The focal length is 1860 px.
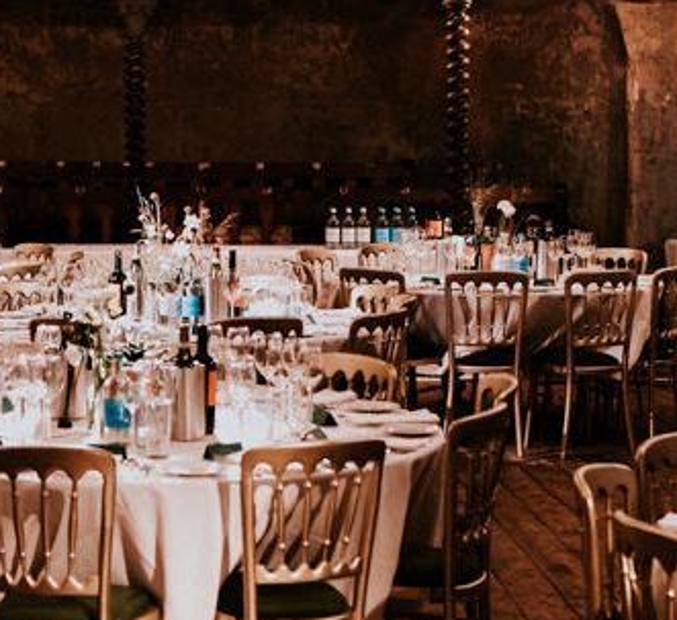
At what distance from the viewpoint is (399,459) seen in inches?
219

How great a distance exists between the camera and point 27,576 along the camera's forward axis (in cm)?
492

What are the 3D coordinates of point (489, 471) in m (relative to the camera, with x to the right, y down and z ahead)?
(0.46, 0.49, 5.64)

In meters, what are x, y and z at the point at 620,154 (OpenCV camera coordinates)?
(2.53, -1.39, 16.72)

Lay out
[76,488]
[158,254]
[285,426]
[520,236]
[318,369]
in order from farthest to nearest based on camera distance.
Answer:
[520,236], [158,254], [318,369], [285,426], [76,488]

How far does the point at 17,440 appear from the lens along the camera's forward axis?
577cm

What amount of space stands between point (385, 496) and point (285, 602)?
499mm

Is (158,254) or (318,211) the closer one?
(158,254)

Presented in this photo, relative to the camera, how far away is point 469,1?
14.6 m

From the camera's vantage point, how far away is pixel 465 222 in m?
14.5

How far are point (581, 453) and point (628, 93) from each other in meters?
6.76

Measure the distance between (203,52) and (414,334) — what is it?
717 cm

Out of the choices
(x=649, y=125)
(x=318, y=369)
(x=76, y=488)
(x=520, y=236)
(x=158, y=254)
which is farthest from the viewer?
(x=649, y=125)

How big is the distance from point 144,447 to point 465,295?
4.97 m

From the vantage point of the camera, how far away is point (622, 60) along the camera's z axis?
16645mm

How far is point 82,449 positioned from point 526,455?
5.76 meters

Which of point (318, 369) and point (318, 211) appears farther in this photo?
point (318, 211)

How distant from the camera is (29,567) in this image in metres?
5.01

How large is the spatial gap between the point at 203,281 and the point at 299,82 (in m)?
8.32

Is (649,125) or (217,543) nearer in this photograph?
(217,543)

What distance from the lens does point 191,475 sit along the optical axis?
17.0ft

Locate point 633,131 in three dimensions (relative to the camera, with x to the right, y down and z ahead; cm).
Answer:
(259, -156, 1644)

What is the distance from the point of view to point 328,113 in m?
17.2
